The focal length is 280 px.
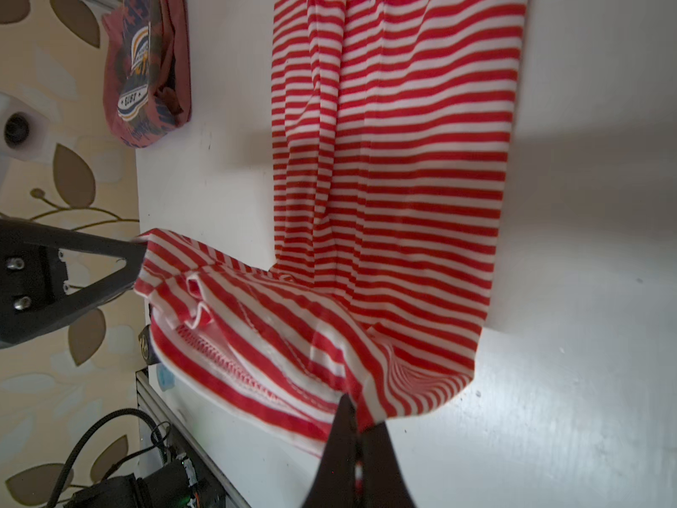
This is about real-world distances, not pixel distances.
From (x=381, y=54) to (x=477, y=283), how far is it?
15.3cm

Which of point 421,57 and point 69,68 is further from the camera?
point 69,68

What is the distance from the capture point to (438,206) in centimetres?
16.8

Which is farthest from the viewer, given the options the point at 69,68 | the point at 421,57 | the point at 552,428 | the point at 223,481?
the point at 69,68

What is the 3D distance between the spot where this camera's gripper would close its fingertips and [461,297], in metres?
0.103

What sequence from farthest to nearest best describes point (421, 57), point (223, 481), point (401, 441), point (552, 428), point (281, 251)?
point (223, 481), point (281, 251), point (401, 441), point (421, 57), point (552, 428)

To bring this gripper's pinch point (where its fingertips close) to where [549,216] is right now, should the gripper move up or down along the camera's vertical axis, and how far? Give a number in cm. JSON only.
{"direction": "up", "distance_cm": 6.6}

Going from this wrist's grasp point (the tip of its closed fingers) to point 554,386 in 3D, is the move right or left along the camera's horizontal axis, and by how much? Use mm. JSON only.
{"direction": "right", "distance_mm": 108}

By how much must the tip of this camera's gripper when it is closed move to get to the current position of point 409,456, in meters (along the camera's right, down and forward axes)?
(0.048, 0.090, 0.112)

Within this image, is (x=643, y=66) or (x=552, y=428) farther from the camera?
(x=552, y=428)

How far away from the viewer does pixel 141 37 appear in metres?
0.422

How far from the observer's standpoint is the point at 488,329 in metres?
0.162

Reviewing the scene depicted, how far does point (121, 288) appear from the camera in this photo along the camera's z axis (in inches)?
8.28

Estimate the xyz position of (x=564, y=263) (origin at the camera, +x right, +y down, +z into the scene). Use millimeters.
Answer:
(113, 4, 134)

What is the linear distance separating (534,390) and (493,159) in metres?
0.120

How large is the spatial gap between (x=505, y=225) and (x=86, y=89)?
77.9 centimetres

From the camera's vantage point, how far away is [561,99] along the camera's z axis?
0.128m

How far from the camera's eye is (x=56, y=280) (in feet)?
0.673

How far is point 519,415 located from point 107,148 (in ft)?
2.601

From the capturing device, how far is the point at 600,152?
4.76 inches

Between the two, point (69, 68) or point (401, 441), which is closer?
point (401, 441)

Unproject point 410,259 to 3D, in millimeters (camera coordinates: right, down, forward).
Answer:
(48, 3, 183)

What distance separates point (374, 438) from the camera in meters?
0.072

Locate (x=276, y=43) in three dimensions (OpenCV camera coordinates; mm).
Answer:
(-54, -173, 250)

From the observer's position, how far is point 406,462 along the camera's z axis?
0.209m

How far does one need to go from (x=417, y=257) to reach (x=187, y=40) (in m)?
0.431
